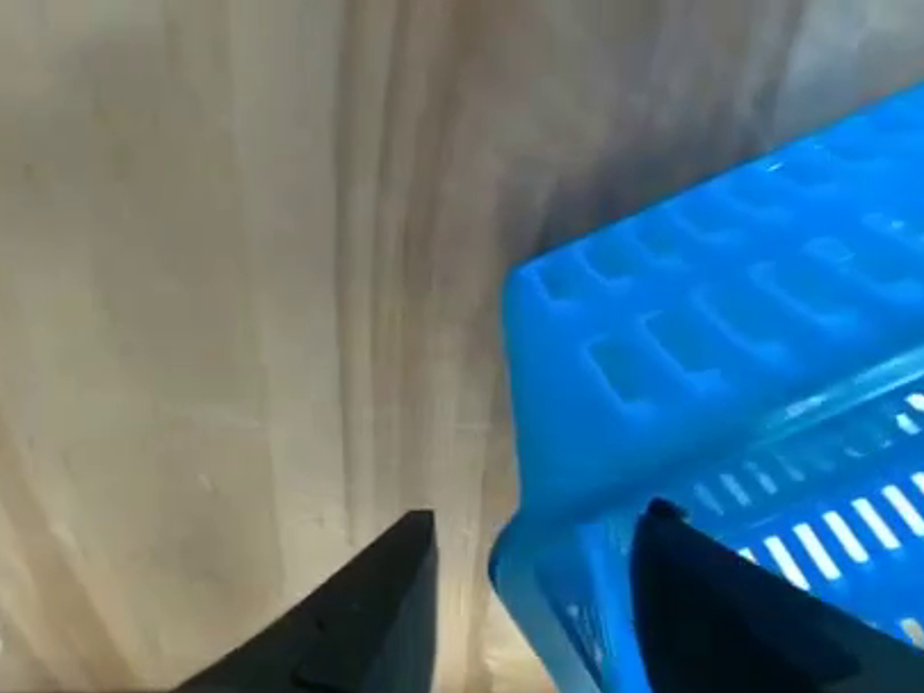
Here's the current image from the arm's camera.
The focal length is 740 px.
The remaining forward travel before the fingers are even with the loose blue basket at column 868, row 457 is 4.5 centimeters.
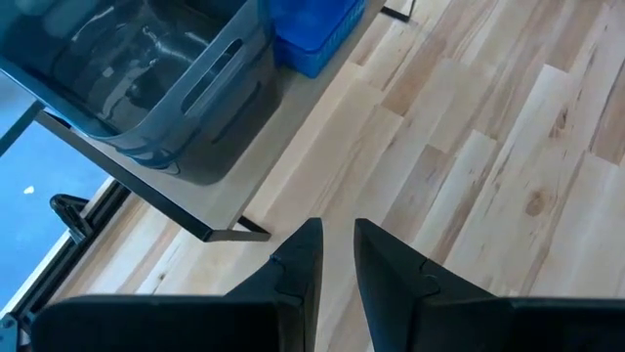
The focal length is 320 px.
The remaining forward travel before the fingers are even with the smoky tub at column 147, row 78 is 23.1 centimeters.
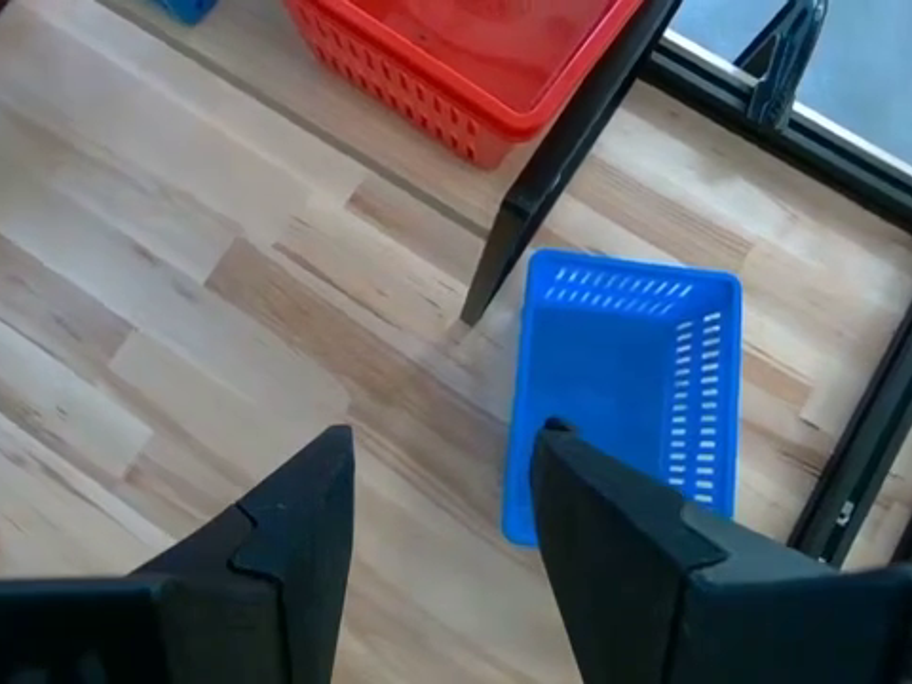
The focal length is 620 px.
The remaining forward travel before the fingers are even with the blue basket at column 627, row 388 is 24.4 centimeters.
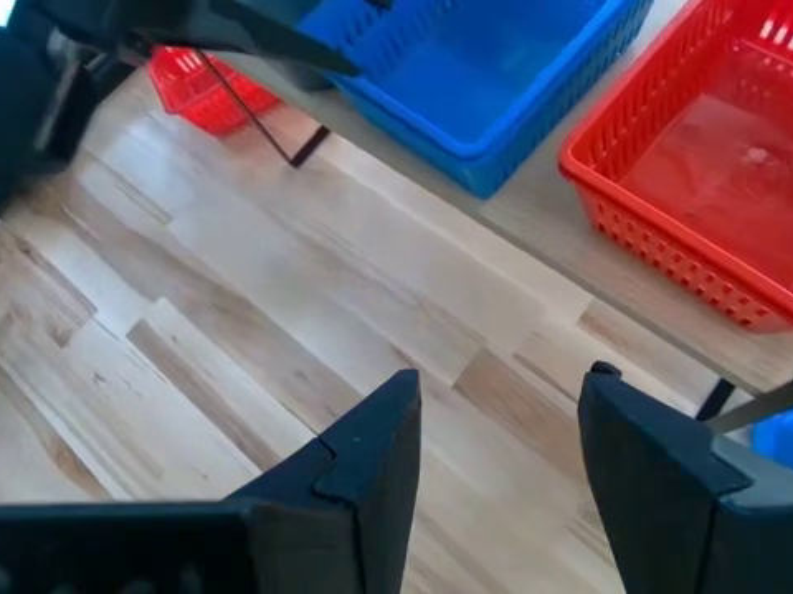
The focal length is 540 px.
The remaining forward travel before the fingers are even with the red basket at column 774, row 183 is 14.4 centimeters.
